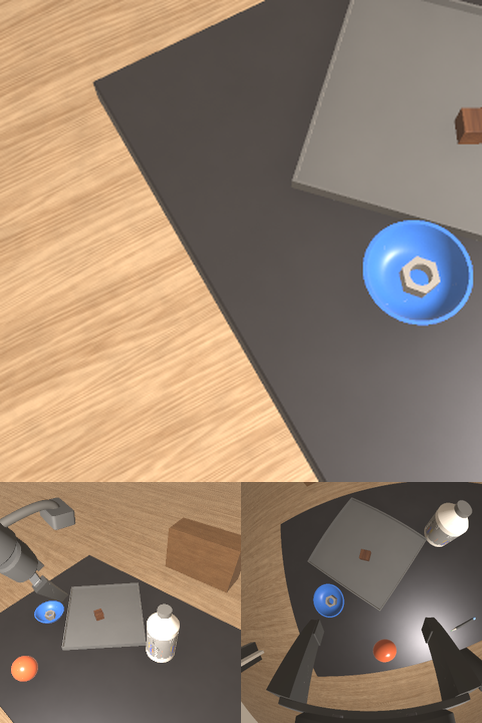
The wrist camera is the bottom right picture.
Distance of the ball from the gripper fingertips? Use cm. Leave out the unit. 19
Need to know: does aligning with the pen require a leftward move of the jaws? No.
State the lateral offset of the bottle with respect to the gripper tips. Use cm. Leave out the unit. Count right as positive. +14
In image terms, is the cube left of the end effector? Yes.
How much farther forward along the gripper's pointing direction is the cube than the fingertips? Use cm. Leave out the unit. 21
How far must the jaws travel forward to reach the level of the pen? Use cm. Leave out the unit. 12
